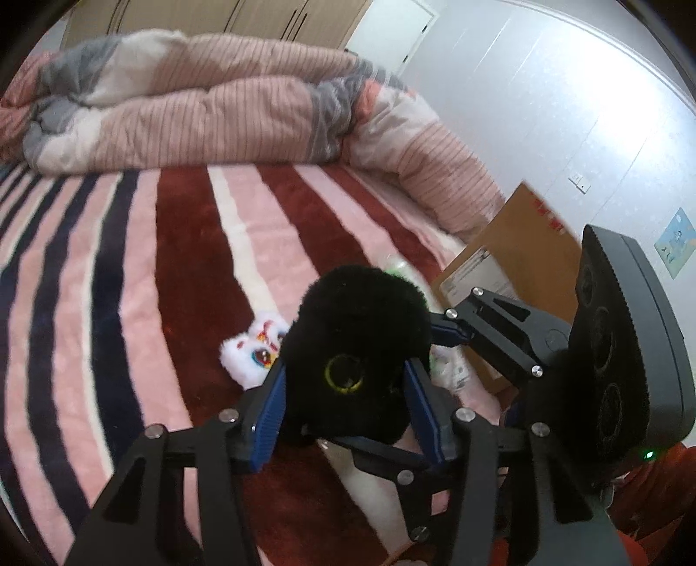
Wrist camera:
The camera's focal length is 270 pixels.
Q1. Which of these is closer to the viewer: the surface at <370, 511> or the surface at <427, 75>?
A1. surface at <370, 511>

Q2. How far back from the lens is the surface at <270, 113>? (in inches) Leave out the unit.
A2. 13.2

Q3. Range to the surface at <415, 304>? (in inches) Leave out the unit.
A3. 5.0

